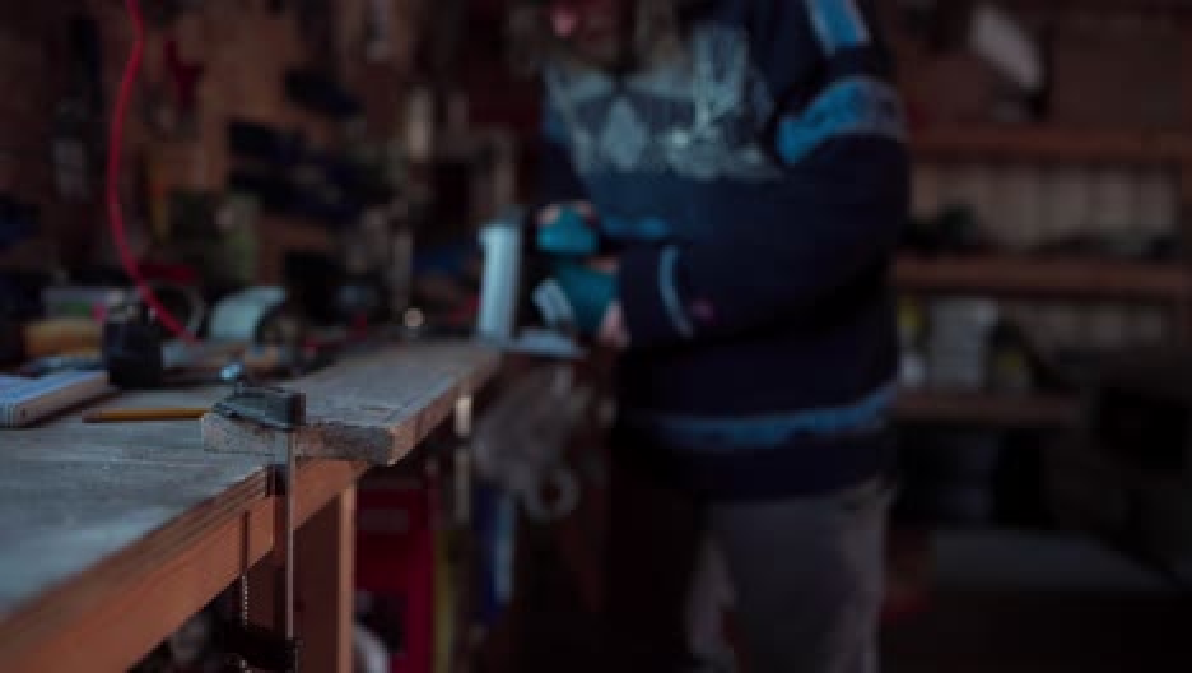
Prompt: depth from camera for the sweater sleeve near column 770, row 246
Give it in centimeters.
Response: 250.2

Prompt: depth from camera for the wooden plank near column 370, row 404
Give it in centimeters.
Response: 178.0

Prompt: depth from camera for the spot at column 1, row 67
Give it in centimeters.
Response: 243.7

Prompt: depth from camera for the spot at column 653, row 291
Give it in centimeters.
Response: 253.2

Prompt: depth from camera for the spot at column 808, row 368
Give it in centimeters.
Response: 263.1

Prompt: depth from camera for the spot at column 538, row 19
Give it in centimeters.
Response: 284.9

